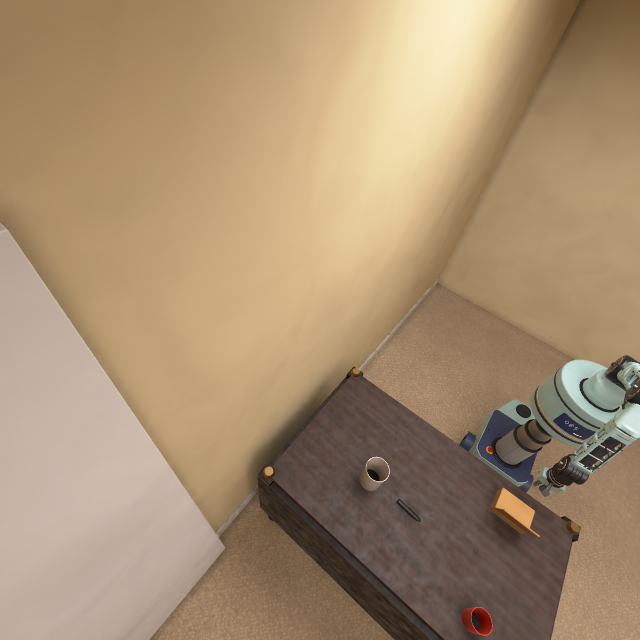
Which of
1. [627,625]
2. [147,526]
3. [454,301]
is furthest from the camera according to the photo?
[454,301]

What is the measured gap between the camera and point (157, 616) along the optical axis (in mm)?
1526

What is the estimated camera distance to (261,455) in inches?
69.44

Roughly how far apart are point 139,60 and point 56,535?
77.1 cm

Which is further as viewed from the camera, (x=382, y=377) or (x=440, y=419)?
(x=382, y=377)

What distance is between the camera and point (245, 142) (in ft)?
1.91

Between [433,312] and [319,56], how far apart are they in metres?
2.90

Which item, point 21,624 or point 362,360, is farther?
point 362,360

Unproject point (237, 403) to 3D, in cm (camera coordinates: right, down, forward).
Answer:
(-27.7, 28.0, 115.5)

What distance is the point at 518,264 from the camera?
293.4 cm

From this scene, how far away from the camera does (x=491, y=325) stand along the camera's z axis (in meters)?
3.25

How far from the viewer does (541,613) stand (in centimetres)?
123.9

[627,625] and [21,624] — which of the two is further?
[627,625]

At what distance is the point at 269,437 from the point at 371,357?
4.280 ft

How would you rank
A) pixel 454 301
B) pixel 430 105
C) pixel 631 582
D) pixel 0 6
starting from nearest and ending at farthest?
pixel 0 6 < pixel 430 105 < pixel 631 582 < pixel 454 301

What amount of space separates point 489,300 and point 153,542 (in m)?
3.22

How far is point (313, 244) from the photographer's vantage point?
0.97 metres

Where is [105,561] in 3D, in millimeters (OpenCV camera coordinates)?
(-518, 583, 832)

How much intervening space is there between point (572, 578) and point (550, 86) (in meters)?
2.99

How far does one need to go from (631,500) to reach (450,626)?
2.03 metres

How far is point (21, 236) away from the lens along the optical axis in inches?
15.60

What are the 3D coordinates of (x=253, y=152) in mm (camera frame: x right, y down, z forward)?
(-117, -296, 608)

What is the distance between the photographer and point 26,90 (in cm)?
33.4
